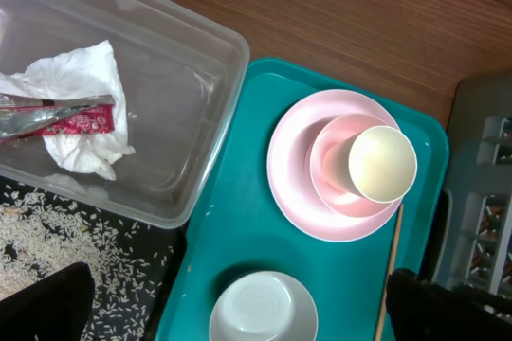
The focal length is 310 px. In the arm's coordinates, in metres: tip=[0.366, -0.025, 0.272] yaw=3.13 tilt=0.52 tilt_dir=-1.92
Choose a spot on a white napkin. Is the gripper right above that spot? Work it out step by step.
White napkin: at (77, 75)
Spot straight below the gripper: (198, 206)
Offset right in the picture ~ -0.129 m
Offset up in the picture ~ 0.139 m
Picture right, in the arm's axes = (cos(yaw), sin(yaw)) = (cos(3.13), sin(3.13)) = (-1.000, 0.012)
Picture up, in the arm's axes = (-sin(yaw), cos(yaw)) = (-0.012, -1.000)
Move = offset right * picture right + offset up * picture up = -0.129 * (-1.000, 0.012) + 0.139 * (-0.012, -1.000) = (0.127, -0.141) m
Target = tip + move = (0.366, -0.025) + (0.127, -0.141) = (0.493, -0.166) m
Distance to move = sqrt(0.127**2 + (-0.141)**2) = 0.190 m
Lined up (within 0.02 m)? 0.190 >= 0.02, so no
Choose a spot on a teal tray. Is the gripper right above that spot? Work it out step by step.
Teal tray: at (244, 238)
Spot straight below the gripper: (198, 206)
Offset right in the picture ~ 0.056 m
Offset up in the picture ~ -0.038 m
Picture right, in the arm's axes = (cos(yaw), sin(yaw)) = (cos(3.13), sin(3.13)) = (-1.000, 0.012)
Picture up, in the arm's axes = (-sin(yaw), cos(yaw)) = (-0.012, -1.000)
Move = offset right * picture right + offset up * picture up = 0.056 * (-1.000, 0.012) + (-0.038) * (-0.012, -1.000) = (-0.056, 0.039) m
Target = tip + move = (0.366, -0.025) + (-0.056, 0.039) = (0.310, 0.014) m
Distance to move = sqrt((-0.056)**2 + 0.039**2) = 0.068 m
Lined up (within 0.02 m)? 0.068 >= 0.02, so no
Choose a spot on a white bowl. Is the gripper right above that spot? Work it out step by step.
White bowl: at (265, 309)
Spot straight below the gripper: (198, 206)
Offset right in the picture ~ 0.082 m
Offset up in the picture ~ -0.125 m
Picture right, in the arm's axes = (cos(yaw), sin(yaw)) = (cos(3.13), sin(3.13)) = (-1.000, 0.012)
Picture up, in the arm's axes = (-sin(yaw), cos(yaw)) = (-0.012, -1.000)
Move = offset right * picture right + offset up * picture up = 0.082 * (-1.000, 0.012) + (-0.125) * (-0.012, -1.000) = (-0.081, 0.126) m
Target = tip + move = (0.366, -0.025) + (-0.081, 0.126) = (0.285, 0.101) m
Distance to move = sqrt((-0.081)**2 + 0.126**2) = 0.150 m
Lined up (within 0.02 m)? 0.150 >= 0.02, so no
